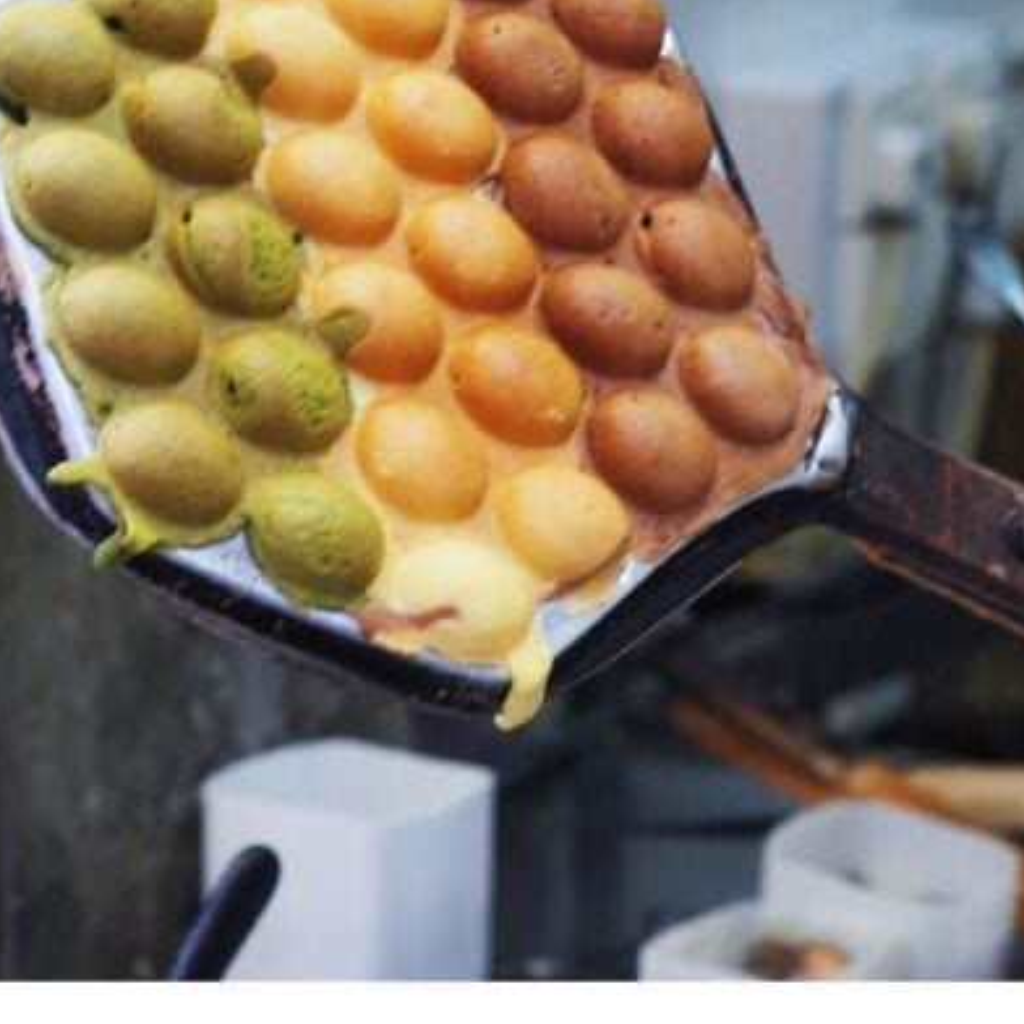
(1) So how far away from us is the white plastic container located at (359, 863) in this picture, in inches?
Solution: 67.8 inches
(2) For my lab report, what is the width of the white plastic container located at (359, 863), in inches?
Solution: 3.6 inches
